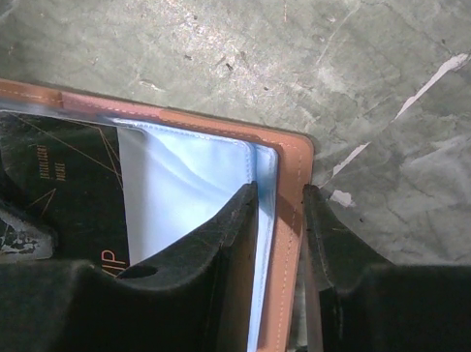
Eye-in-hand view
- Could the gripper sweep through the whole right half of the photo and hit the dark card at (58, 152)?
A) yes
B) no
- B
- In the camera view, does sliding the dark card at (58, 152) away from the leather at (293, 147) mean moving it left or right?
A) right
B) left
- B
